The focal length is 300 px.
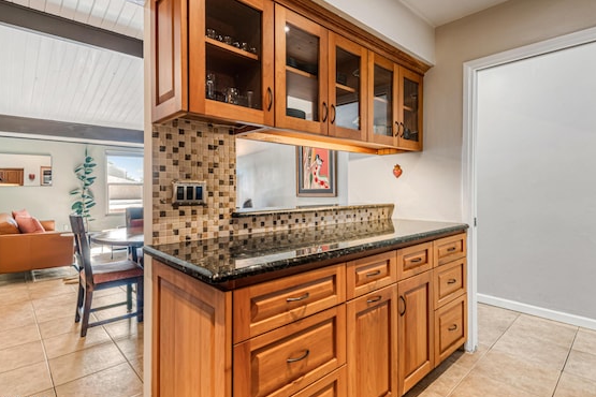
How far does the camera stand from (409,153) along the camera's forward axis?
8.62 feet

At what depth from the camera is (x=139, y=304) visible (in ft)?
9.44

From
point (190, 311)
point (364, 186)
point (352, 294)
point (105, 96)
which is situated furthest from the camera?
point (105, 96)

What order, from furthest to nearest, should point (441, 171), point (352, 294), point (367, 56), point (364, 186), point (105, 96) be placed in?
1. point (105, 96)
2. point (364, 186)
3. point (441, 171)
4. point (367, 56)
5. point (352, 294)

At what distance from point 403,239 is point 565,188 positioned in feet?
7.24

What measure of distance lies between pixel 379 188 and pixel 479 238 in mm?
1356

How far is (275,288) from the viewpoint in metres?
1.05

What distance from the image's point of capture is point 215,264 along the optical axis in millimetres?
1019

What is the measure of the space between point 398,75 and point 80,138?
6.31 meters

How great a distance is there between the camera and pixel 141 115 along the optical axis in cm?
548

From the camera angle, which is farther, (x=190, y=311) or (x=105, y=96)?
(x=105, y=96)

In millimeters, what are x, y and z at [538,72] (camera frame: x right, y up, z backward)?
(2275, 1195, -2857)

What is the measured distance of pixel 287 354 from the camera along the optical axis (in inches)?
43.0

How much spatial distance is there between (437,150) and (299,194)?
1.21 meters

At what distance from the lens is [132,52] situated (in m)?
2.85

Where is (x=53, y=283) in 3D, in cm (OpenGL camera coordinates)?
(-319, -111, -400)

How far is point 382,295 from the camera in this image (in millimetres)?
1493

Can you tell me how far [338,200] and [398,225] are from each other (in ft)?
2.98

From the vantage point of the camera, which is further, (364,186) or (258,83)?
(364,186)

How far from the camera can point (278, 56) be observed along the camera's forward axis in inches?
57.7

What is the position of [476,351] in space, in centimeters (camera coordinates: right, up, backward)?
(135, -116, -232)

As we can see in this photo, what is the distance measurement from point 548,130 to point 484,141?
532 millimetres

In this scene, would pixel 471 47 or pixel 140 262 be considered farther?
pixel 140 262
